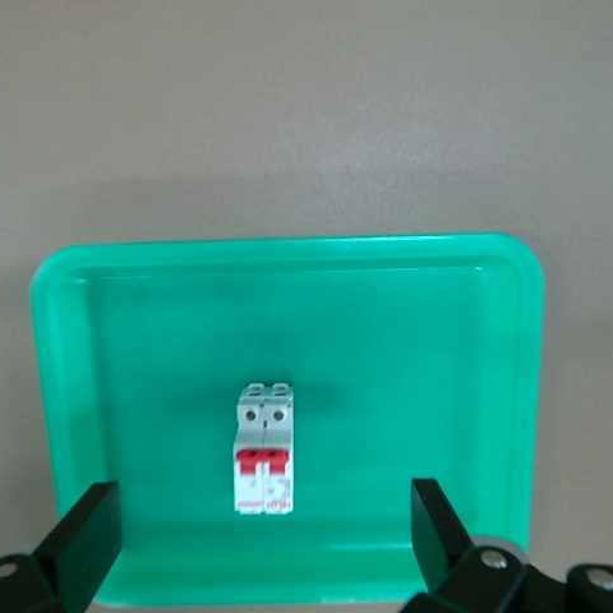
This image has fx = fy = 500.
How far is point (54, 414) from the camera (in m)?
0.34
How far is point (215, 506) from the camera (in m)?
0.37
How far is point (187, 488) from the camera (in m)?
0.37
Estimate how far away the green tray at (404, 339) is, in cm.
34.1
